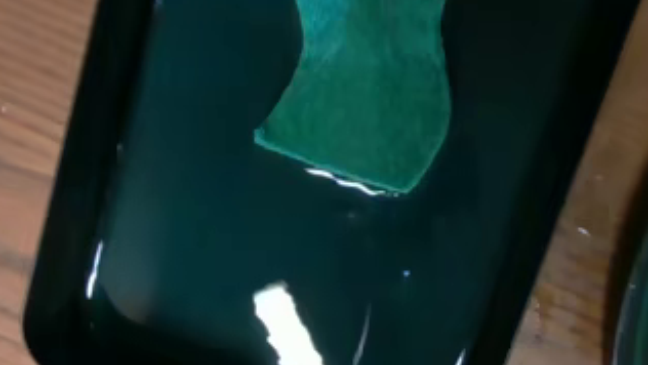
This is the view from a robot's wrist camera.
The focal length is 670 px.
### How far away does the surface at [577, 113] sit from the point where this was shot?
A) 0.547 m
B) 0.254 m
B)

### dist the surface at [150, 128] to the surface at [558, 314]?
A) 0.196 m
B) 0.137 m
A)

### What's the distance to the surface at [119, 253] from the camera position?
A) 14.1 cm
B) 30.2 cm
B)

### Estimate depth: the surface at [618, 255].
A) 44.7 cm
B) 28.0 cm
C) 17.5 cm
B)

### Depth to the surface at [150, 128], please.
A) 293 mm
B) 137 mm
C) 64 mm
A)

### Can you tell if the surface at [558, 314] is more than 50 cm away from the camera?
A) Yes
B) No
B)

